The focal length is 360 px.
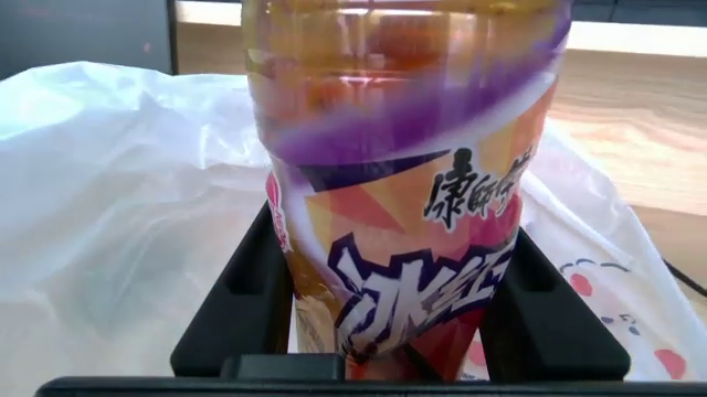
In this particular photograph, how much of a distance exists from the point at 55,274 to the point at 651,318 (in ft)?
0.771

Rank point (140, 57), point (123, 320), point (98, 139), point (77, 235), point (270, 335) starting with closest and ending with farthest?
1. point (270, 335)
2. point (98, 139)
3. point (77, 235)
4. point (123, 320)
5. point (140, 57)

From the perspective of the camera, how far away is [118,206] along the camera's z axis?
13.7 centimetres

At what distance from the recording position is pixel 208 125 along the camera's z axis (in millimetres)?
135

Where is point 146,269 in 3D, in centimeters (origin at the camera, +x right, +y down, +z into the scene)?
(-10.1, 3.4, 17.6)

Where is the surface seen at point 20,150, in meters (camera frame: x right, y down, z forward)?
(-0.077, -0.012, 0.083)

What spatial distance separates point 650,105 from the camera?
0.344m

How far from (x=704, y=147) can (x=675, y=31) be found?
0.168 metres

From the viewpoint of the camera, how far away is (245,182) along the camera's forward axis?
0.557 ft

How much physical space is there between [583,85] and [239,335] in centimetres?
40.1

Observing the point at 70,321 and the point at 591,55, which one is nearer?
the point at 70,321

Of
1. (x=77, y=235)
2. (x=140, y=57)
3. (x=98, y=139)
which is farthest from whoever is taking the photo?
(x=140, y=57)

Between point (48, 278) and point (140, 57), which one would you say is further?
point (140, 57)

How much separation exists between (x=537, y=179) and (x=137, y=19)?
33.9 centimetres

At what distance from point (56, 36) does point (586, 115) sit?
19.76 inches

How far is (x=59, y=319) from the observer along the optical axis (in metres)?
0.143

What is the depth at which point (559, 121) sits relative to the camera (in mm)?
372

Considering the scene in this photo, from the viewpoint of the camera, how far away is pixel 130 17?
306 mm

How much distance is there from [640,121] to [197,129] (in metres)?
0.411

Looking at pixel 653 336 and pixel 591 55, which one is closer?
pixel 653 336

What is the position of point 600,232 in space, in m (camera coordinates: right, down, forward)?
(0.113, 0.015, 0.163)

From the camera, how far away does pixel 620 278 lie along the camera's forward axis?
156 millimetres

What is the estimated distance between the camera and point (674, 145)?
0.355 m
